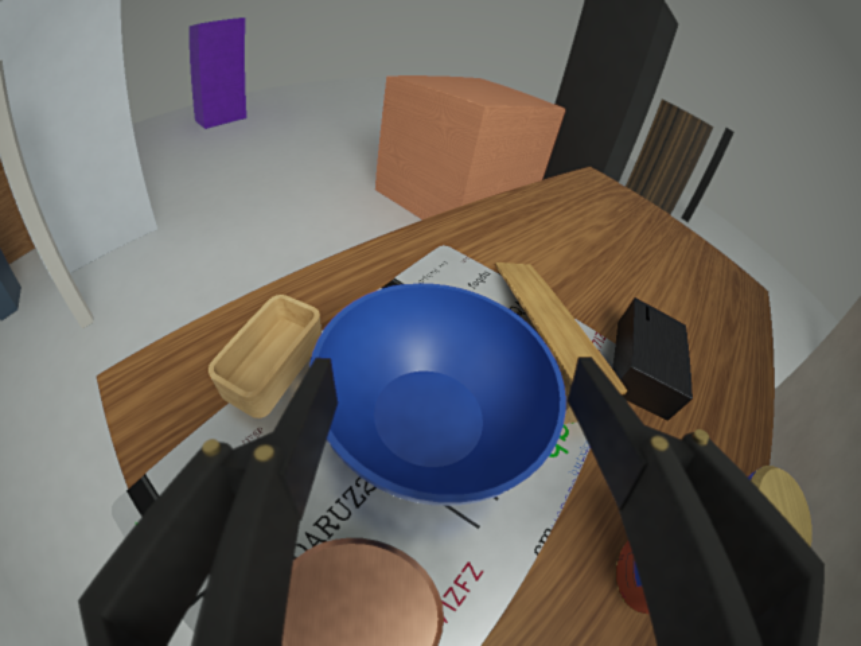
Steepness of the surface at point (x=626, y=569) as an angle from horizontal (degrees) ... 90 deg
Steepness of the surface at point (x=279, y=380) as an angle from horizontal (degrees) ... 89 deg
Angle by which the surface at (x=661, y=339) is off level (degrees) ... 0 deg
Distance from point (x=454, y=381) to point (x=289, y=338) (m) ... 0.134 m
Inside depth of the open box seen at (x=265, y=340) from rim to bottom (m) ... 0.025 m
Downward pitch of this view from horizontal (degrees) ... 46 deg
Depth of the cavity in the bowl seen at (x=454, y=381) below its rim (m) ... 0.054 m
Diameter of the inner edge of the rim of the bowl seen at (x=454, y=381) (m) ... 0.146 m
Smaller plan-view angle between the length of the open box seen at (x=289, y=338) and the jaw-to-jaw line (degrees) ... 69 deg
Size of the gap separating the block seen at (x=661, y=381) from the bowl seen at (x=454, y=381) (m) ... 0.092 m
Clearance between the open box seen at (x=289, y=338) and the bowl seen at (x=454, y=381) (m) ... 0.033 m
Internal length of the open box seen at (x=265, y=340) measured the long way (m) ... 0.083 m
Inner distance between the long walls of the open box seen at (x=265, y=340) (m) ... 0.039 m
